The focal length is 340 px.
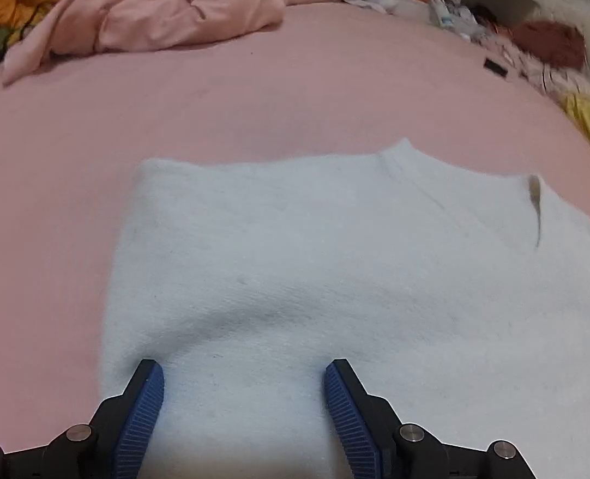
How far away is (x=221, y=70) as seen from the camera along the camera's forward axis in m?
0.328

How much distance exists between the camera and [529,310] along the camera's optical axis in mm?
161

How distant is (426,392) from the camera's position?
11.7 centimetres

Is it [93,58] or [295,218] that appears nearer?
[295,218]

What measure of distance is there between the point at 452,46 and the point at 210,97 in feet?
2.943

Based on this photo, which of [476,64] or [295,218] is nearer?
[295,218]

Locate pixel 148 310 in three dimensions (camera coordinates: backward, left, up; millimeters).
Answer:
(-115, 54, -26)

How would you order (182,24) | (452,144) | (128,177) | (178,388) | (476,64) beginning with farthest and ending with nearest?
(476,64), (182,24), (452,144), (128,177), (178,388)

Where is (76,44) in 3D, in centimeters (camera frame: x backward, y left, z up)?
(-33.0, 27.7, 28.1)

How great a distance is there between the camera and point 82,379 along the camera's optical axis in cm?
10.6

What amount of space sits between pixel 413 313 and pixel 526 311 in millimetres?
85

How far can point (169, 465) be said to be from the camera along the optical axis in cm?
8.3

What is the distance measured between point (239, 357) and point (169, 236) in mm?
60

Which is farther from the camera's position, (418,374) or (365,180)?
(365,180)

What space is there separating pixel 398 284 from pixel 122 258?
0.123 m

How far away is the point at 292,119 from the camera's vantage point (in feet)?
0.876

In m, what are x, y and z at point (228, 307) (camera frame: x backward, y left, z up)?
(-0.124, 0.025, -0.026)

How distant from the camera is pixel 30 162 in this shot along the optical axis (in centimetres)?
18.9

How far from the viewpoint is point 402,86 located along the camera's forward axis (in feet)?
1.267

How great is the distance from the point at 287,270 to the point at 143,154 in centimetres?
13.9

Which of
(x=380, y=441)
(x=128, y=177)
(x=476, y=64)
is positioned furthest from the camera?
(x=476, y=64)

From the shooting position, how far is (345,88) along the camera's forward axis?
13.36 inches

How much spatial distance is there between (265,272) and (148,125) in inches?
6.86
